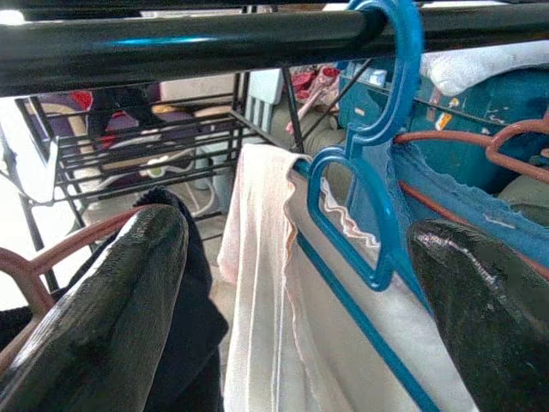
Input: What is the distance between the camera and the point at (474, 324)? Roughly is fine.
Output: 7cm
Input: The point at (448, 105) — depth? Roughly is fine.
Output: 81cm
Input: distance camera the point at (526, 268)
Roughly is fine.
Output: 7cm
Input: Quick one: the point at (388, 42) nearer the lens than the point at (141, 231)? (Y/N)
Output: N
